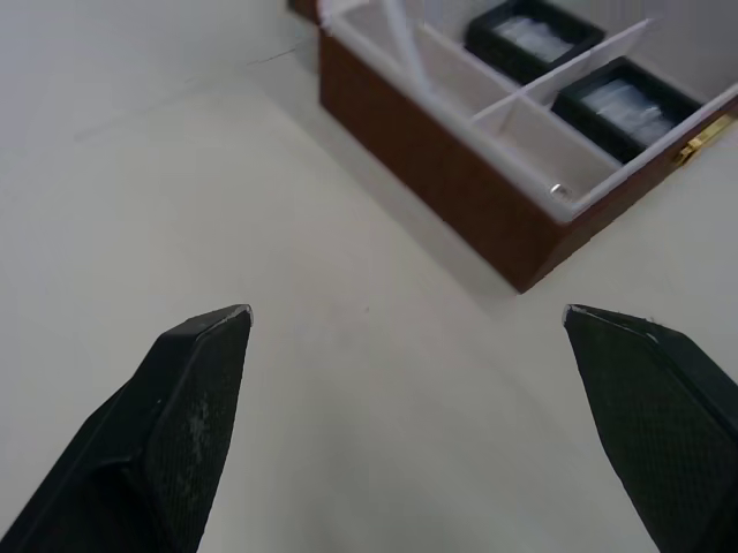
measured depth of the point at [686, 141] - 21.2 centimeters
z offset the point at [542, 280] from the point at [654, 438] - 15.0 centimeters
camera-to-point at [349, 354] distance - 19.1 centimeters
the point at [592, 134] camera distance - 25.8 centimeters
